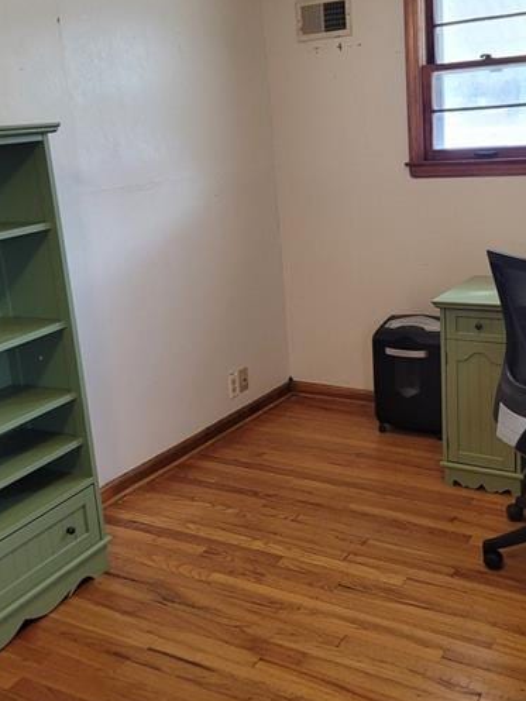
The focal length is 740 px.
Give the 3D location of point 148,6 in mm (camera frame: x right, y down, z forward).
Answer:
(-512, -1540, 3216)

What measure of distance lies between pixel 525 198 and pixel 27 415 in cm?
242

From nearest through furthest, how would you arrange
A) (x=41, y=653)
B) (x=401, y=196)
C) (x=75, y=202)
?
(x=41, y=653), (x=75, y=202), (x=401, y=196)

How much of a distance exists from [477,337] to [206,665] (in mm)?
1606

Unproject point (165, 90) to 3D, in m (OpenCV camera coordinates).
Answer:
(-0.45, -1.21, 3.37)

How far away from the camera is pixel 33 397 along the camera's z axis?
267 cm

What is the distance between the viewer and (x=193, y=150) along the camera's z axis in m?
3.58

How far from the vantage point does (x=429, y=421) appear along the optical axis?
12.0 ft

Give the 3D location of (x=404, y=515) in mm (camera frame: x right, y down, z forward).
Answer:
(573, 662, 3028)

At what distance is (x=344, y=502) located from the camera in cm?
317

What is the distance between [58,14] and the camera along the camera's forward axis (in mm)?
2825

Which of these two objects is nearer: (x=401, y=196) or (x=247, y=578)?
(x=247, y=578)

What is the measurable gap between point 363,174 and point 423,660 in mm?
2467

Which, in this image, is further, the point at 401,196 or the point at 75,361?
the point at 401,196

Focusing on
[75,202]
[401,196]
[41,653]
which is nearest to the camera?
[41,653]

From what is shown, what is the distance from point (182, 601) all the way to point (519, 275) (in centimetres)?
158

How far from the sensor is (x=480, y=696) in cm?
209

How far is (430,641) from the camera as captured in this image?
2.32 meters

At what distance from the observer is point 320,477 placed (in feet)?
11.2

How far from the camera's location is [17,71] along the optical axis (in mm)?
2708

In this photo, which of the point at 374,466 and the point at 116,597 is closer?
the point at 116,597

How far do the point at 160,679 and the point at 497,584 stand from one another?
1.13 m

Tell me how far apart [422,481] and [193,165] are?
72.5 inches
